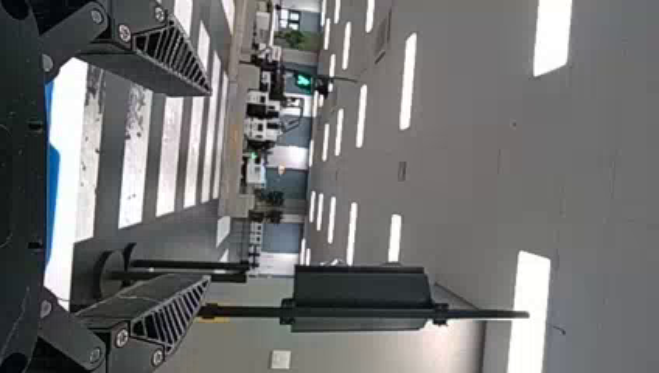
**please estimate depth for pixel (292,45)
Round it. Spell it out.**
thirty-three feet

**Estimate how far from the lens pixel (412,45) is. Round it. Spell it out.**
fourteen feet

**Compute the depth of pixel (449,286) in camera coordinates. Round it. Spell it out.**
ten feet

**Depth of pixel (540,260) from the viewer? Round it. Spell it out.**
seven feet

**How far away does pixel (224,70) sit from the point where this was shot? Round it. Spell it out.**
twenty feet

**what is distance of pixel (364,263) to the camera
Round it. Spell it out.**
nineteen feet

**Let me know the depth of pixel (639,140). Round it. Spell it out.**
five feet

